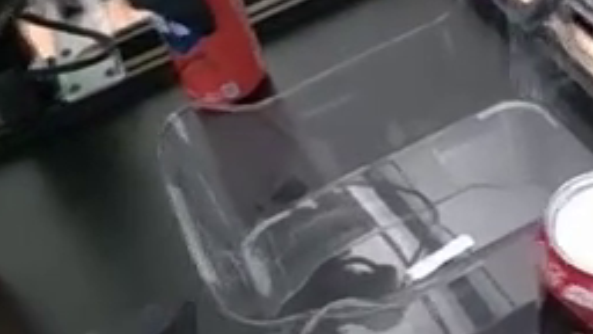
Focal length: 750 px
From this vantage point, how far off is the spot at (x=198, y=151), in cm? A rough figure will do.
It's about 58 cm away.
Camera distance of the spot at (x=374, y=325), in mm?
Depth: 437 mm.
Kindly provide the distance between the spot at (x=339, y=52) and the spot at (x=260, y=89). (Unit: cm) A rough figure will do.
About 7 cm, straight-line.
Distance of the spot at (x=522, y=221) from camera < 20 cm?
Nope
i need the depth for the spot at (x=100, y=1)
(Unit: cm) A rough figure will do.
Roughly 73 cm from the viewpoint.
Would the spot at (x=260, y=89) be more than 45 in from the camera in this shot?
Nope
